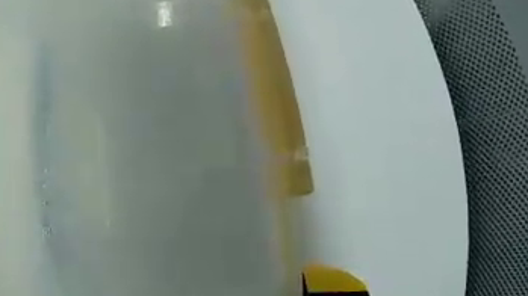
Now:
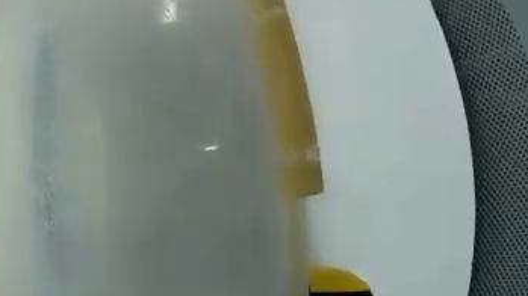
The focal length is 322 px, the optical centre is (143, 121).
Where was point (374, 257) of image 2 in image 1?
out of view
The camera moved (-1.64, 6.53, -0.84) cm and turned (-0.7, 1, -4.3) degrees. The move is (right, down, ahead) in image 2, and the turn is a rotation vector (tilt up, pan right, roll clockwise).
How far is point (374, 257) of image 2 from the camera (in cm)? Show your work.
In image 1: out of view, so can't triangulate
Depth by eye ≈ 12.3 cm
